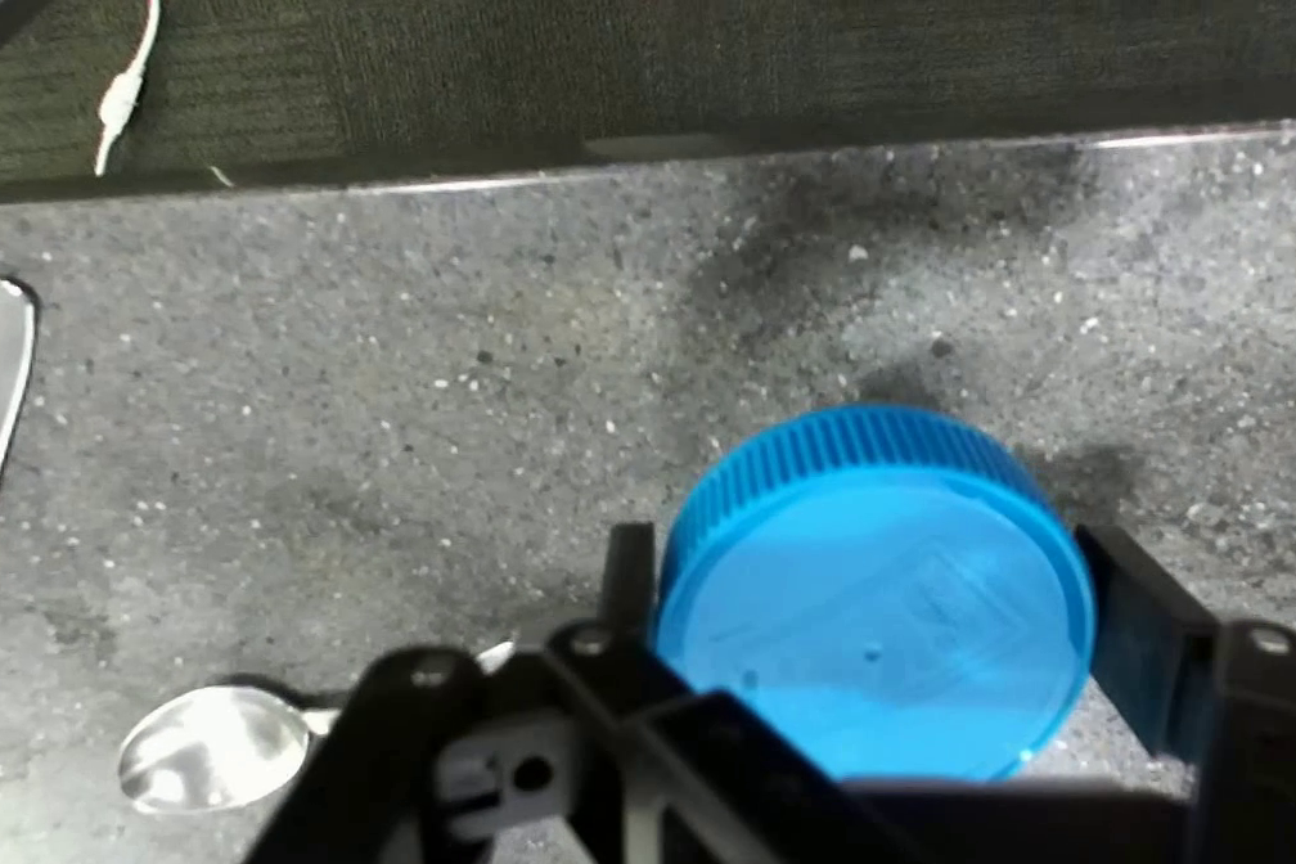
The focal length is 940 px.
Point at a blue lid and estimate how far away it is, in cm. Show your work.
Location: (880, 599)
Opposite edges: (707, 475), (1069, 709)
Apparent size = sqrt((1069 - 707)^2 + (709 - 475)^2) = 431 px
Actual size ≈ 7.2 cm
Distance from the camera = focal length * actual size / apparent size = 940 * 7.2 / 431 = 15.7 cm
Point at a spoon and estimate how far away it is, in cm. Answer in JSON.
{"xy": [217, 747], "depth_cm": 26.1}
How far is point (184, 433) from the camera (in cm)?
23.1
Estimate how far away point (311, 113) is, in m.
1.177
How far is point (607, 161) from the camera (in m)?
0.192
